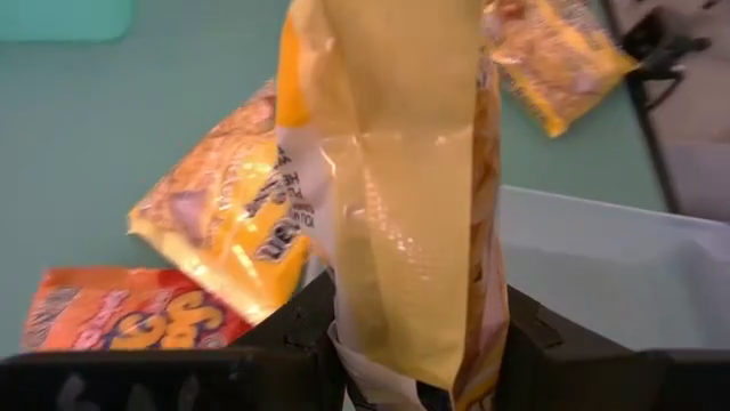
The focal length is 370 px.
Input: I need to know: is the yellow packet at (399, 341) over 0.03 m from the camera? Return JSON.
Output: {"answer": true}
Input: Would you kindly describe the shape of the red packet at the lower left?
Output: The part in view looks flat and roughly rectangular.
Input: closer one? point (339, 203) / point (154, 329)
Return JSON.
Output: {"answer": "point (339, 203)"}
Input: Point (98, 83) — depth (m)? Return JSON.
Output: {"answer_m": 0.27}
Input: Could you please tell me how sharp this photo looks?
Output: Rather blurry and soft.
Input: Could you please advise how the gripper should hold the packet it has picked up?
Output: Hold it gently but firmly so that the soft wrapper doesn't tear or slip.
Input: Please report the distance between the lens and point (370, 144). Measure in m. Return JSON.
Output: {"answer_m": 0.06}
